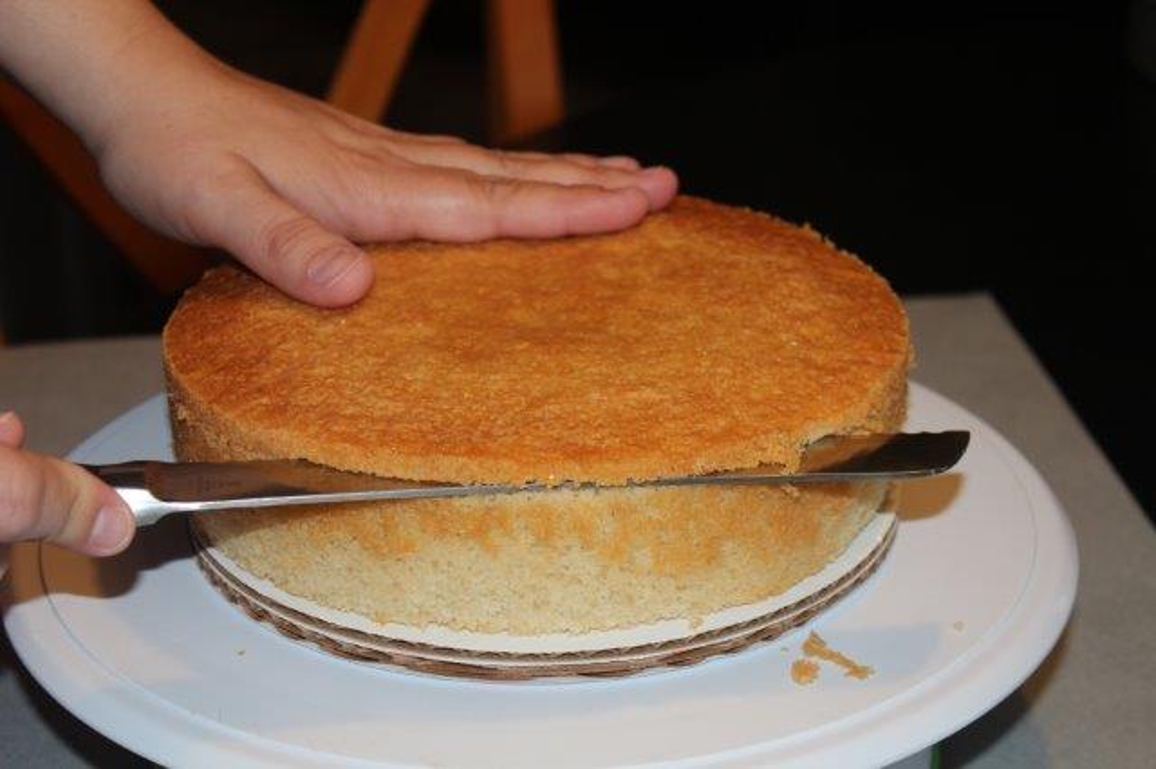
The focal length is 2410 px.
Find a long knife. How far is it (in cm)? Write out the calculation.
Position in the image: (360, 488)
Endpoints: (85, 466), (967, 444)
Size in the image = sqrt((967 - 85)**2 + (466 - 444)**2) = 882 px
Actual size ~ 25.4 cm
Depth = focal length * actual size / size in the image = 2410 * 25.4 / 882 = 69.4 cm
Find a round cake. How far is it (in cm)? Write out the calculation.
Position in the image: (550, 414)
Endpoints: (176, 446), (902, 392)
Size in the image = sqrt((902 - 176)**2 + (446 - 392)**2) = 728 px
Actual size ~ 22.0 cm
Depth = focal length * actual size / size in the image = 2410 * 22.0 / 728 = 72.8 cm
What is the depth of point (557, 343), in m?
0.757
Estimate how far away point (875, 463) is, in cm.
71.2
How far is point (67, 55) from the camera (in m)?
0.858
